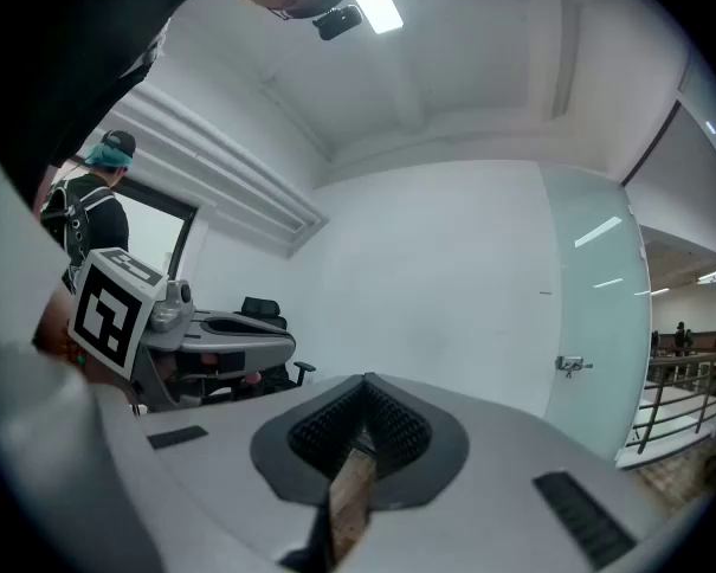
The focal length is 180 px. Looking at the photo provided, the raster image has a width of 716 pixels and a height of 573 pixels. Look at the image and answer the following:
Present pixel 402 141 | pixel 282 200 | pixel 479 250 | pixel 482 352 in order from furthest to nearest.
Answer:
1. pixel 402 141
2. pixel 282 200
3. pixel 479 250
4. pixel 482 352

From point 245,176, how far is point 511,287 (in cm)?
223.4

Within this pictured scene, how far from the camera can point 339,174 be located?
84.28 inches

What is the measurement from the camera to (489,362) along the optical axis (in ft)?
3.06

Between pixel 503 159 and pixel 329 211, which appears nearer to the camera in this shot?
pixel 503 159

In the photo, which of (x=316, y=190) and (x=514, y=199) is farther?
(x=316, y=190)

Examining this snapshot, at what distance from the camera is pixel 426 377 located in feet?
3.61

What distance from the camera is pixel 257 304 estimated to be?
1.60 m

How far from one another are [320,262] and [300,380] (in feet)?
3.75

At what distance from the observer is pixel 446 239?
1.24 meters

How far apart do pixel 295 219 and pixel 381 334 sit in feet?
5.24

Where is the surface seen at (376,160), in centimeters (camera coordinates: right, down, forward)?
(22.1, -152.7, 189.9)

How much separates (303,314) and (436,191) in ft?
5.55

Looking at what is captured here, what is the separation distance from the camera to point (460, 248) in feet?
3.87

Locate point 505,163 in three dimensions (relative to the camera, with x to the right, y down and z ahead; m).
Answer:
(1.266, -1.065, 1.086)

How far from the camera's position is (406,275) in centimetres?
133.9

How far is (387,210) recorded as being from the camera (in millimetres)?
1545

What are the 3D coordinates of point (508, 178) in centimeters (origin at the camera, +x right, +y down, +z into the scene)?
(122.7, -89.7, 106.6)

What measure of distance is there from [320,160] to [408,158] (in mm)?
1344

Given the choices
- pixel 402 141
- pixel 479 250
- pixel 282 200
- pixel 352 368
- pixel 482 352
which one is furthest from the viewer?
pixel 402 141

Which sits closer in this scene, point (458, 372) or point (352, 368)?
point (458, 372)

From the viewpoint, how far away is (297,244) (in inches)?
81.05

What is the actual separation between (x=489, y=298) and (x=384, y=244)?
91.3 cm
